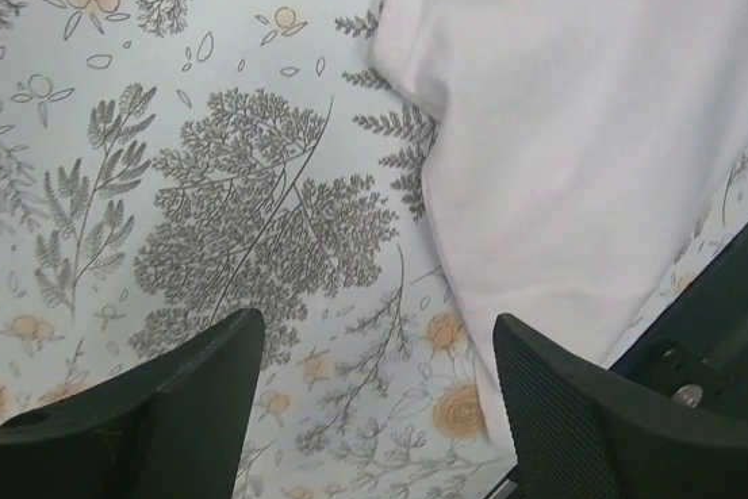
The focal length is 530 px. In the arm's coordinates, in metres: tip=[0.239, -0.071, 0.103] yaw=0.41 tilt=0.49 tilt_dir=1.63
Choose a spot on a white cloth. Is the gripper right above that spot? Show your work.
White cloth: pixel (598, 68)
Where the gripper would land: (338, 213)
Offset right in the image ≈ 0.112 m
Offset up in the image ≈ 0.060 m
Image right, in the arm's axes = (cos(yaw), sin(yaw)) = (cos(0.41), sin(0.41)) = (0.917, 0.399)
Image up, in the arm's axes = (-sin(yaw), cos(yaw)) = (-0.399, 0.917)
Move = offset right × image right + offset up × image up = 0.112 × (0.917, 0.399) + 0.060 × (-0.399, 0.917) = (0.079, 0.100) m
New position = tip + move = (0.239, -0.071) + (0.079, 0.100) = (0.318, 0.029) m
Length of the move = √(0.079² + 0.100²) = 0.127 m
Lined up (within 0.02 m)? 0.127 ≥ 0.02, so no
